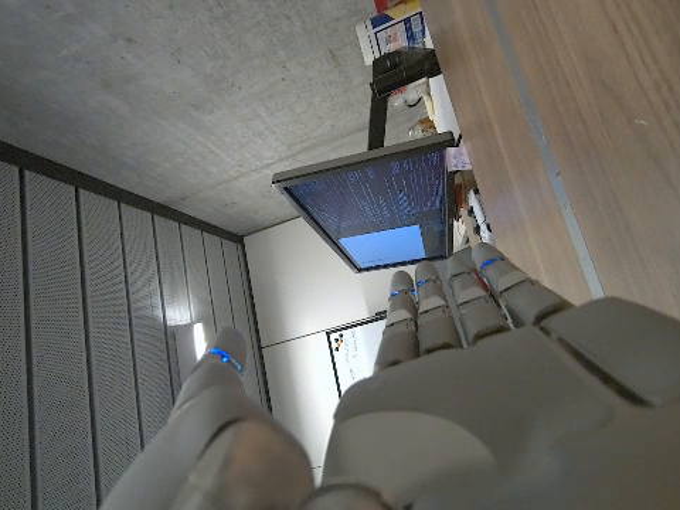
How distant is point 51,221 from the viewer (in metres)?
1.343

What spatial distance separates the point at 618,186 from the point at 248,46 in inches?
48.16

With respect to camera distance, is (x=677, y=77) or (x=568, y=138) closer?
(x=677, y=77)

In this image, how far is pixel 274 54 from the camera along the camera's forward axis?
1.170m

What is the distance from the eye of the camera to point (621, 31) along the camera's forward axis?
144 mm

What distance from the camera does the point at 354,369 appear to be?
1.865 m

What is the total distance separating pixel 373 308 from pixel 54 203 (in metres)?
1.671

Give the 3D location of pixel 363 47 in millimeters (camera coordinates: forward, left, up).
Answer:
(960, -74, 565)

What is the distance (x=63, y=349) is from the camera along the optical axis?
123.4 centimetres

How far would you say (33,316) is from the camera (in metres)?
1.188

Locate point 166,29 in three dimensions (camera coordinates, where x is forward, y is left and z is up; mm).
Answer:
(1024, 519, 624)

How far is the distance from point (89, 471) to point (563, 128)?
1.641 meters

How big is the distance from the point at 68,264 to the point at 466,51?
158.8 cm

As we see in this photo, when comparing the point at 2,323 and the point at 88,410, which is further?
the point at 88,410

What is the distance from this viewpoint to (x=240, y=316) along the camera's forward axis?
86.57 inches

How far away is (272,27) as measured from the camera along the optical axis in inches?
42.51

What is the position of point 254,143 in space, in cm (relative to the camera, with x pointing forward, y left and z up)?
(156.3, 40.2, 48.4)

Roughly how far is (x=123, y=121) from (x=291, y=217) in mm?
1179

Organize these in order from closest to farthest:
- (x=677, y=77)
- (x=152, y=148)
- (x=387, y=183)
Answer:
(x=677, y=77)
(x=387, y=183)
(x=152, y=148)

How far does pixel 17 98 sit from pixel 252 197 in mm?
1013

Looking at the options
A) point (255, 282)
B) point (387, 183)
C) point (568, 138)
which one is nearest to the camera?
point (568, 138)

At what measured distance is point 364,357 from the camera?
6.128 feet

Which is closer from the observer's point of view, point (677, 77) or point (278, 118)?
point (677, 77)
